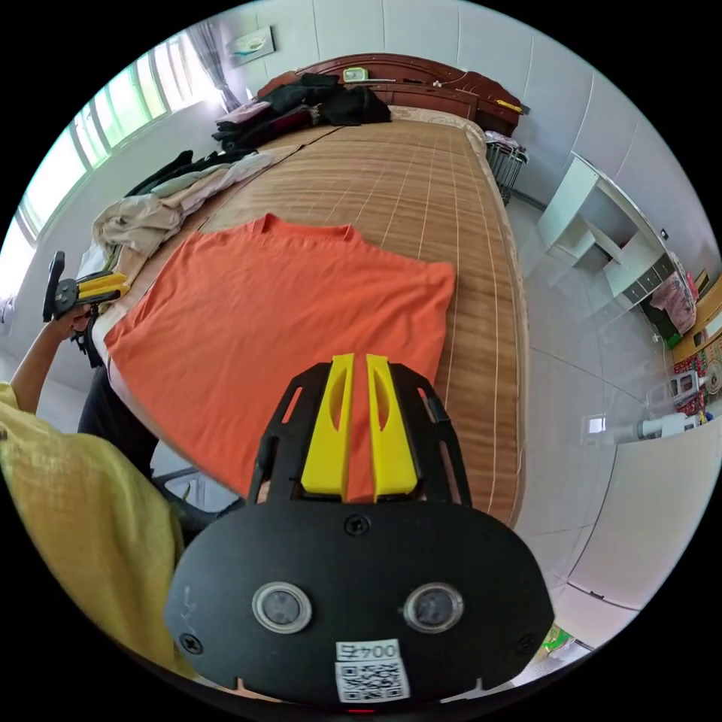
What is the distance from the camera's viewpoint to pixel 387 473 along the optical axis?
0.06m

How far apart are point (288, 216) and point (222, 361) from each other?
1.091 feet

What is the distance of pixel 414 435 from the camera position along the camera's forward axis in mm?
74

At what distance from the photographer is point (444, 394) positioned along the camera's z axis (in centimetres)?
22.4

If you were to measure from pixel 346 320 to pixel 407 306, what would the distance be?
78mm

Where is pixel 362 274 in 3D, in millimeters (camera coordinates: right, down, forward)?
(1, -128, 281)

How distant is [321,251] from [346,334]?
0.529 feet

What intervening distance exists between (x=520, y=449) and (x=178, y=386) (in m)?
0.43

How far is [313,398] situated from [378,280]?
0.764ft

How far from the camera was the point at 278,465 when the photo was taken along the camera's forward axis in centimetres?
6.3

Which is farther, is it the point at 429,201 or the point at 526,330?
the point at 429,201

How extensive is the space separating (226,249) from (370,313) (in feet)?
1.06

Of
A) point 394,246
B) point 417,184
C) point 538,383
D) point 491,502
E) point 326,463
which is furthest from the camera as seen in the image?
point 538,383

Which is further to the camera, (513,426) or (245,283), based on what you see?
(245,283)

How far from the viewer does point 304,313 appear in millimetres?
262

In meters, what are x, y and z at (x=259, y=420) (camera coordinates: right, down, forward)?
(-0.107, 0.057, 0.201)

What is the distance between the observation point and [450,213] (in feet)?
1.12

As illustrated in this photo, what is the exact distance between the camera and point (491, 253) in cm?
30.3

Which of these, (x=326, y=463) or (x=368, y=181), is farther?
(x=368, y=181)

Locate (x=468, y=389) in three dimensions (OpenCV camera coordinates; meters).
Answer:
(0.123, 0.028, 0.224)

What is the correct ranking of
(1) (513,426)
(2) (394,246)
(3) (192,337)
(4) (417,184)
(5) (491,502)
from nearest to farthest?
(5) (491,502)
(1) (513,426)
(3) (192,337)
(2) (394,246)
(4) (417,184)

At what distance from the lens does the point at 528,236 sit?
1.25 meters

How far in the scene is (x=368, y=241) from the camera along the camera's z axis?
319 mm
